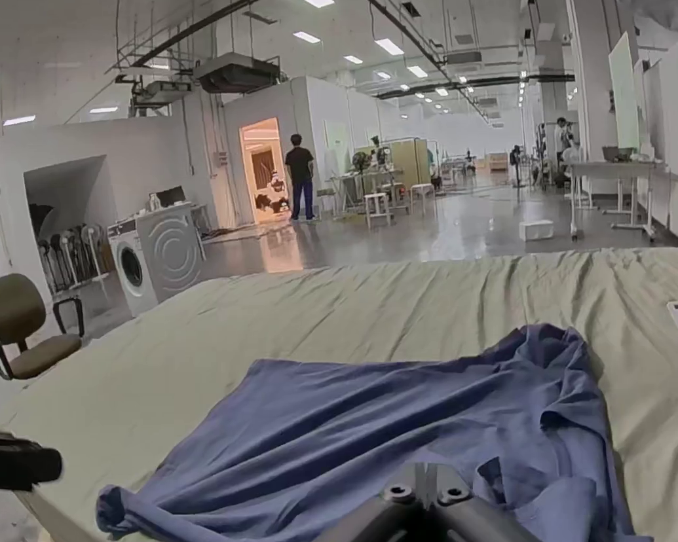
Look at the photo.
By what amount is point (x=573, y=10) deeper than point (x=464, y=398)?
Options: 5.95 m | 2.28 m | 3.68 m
3.68 m
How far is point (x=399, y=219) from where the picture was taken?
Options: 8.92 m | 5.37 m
5.37 m
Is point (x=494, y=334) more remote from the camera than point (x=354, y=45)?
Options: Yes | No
No
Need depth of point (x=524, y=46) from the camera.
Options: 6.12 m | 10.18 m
6.12 m
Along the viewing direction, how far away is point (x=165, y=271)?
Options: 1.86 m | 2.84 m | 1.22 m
2.84 m
